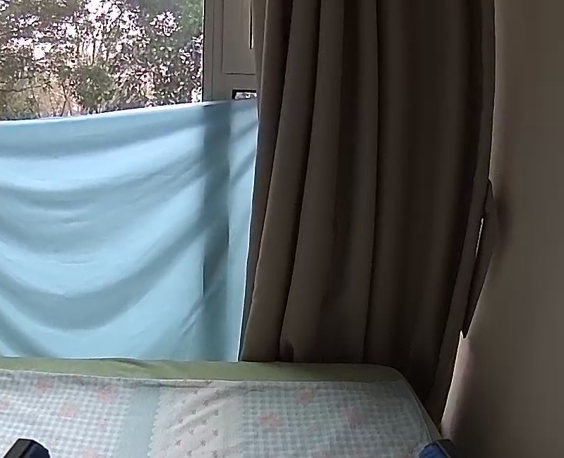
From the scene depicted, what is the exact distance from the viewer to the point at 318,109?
912 millimetres

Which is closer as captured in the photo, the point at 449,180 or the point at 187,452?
the point at 187,452

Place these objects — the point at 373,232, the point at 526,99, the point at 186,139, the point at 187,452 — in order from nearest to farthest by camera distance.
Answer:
1. the point at 187,452
2. the point at 526,99
3. the point at 373,232
4. the point at 186,139

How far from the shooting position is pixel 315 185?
0.95 metres

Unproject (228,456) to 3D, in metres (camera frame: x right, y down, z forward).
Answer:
(-0.094, 0.416, 0.714)

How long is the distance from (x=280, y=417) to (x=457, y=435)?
21.27 inches

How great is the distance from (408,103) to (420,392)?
0.73 m

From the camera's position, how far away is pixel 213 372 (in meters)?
0.97

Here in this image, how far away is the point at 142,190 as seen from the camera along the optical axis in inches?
44.39

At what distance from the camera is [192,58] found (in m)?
1.09

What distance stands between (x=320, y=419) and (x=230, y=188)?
0.64 m

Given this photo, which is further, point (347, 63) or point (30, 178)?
point (30, 178)

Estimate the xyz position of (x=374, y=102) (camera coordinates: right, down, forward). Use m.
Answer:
(0.208, -0.288, 0.934)

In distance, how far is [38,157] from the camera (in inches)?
42.07

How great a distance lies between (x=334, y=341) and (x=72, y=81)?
100.3 centimetres

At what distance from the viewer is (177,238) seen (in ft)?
3.85

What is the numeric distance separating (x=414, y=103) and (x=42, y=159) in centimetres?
97.1

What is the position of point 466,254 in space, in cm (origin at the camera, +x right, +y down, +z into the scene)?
(43.5, 4.3, 95.7)

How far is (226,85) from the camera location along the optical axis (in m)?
1.10

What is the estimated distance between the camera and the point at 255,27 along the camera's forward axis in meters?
0.94

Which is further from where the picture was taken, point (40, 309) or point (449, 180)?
point (40, 309)

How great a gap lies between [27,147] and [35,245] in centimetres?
28.9

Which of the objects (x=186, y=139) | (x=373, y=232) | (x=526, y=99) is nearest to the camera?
(x=526, y=99)
